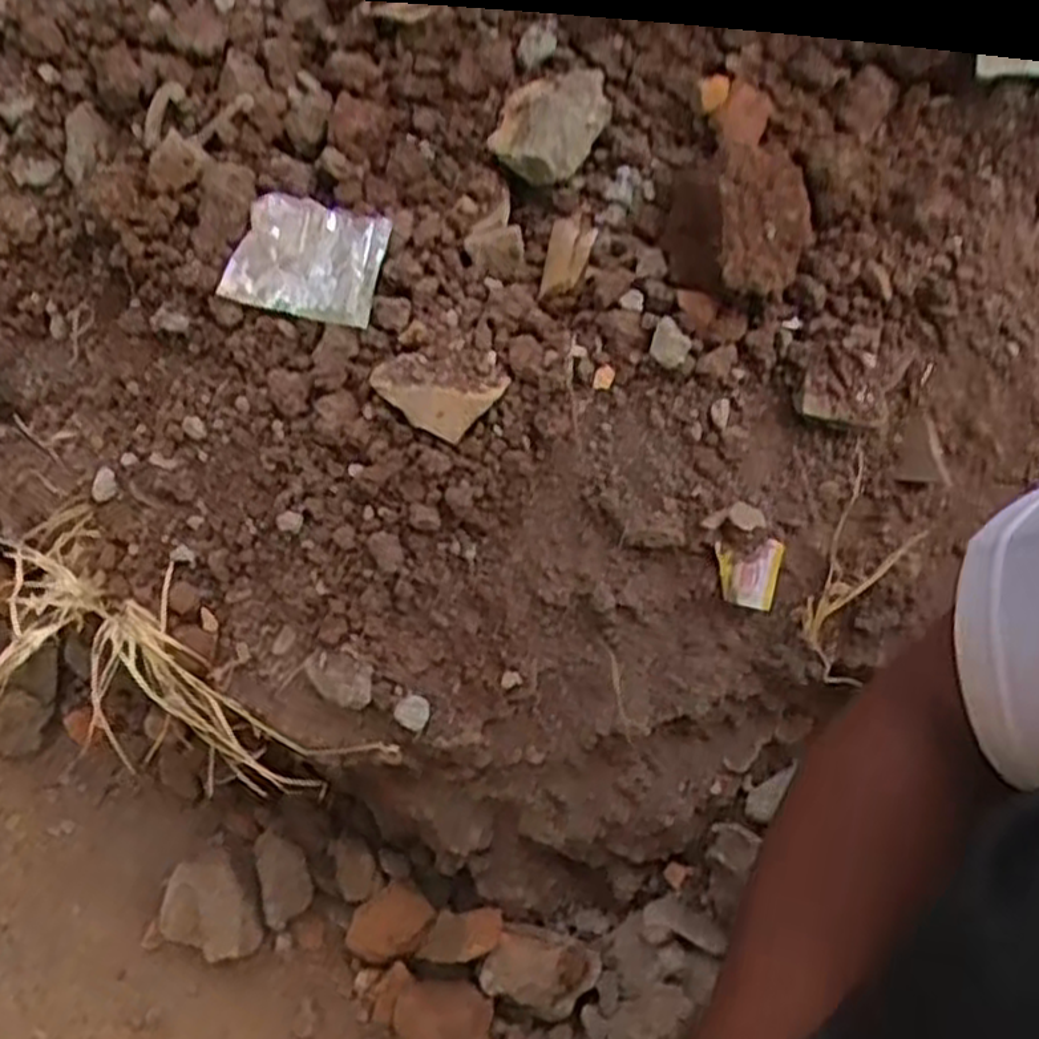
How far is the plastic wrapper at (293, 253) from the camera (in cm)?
50.3
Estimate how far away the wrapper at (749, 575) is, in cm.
49.9
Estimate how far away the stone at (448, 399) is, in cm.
48.0
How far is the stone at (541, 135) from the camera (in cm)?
50.2
